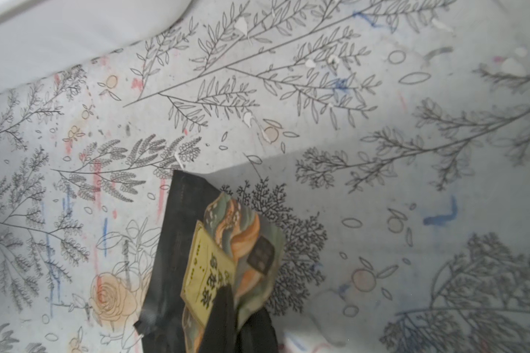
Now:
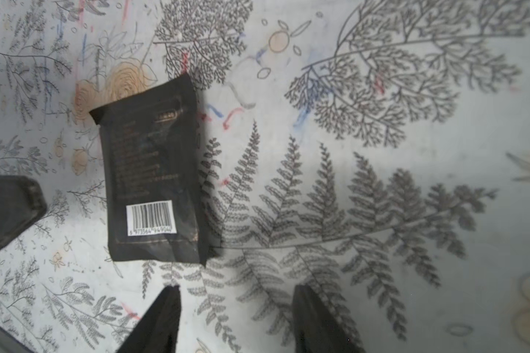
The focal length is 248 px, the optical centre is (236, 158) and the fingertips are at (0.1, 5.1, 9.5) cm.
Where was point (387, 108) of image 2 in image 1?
out of view
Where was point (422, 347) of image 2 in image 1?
out of view
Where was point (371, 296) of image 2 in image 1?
out of view
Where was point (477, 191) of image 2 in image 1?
out of view
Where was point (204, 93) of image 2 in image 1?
[279, 319]
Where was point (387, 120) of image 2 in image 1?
out of view
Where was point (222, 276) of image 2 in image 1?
out of view
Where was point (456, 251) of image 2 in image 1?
out of view
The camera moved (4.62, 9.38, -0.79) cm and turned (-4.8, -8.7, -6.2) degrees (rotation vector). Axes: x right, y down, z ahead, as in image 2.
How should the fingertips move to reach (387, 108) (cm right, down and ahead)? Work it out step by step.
Same point in image 1: out of view, so can't triangulate
Depth by eye ≈ 8.9 cm
Right of the camera = (x - centre x) × depth / focal length = (387 - 236) × 8.9 / 248 = 5.4 cm
Down from the camera = (y - centre y) × depth / focal length = (108 - 158) × 8.9 / 248 = -1.8 cm
Offset = (right, down, depth) - fingertips = (5.4, -1.8, 8.9) - (0.1, 5.1, 9.5) = (5.3, -6.9, -0.6) cm
Would closing now pinch that exact spot? no
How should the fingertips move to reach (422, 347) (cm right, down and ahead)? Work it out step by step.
Same point in image 1: out of view, so can't triangulate
Depth by eye ≈ 8.2 cm
Right of the camera ≈ 6.2 cm
Down from the camera ≈ 5.9 cm
Offset = (right, down, depth) - fingertips = (6.2, 5.9, 8.2) - (0.1, 5.1, 9.5) = (6.1, 0.8, -1.3) cm
Would closing now pinch that exact spot? no
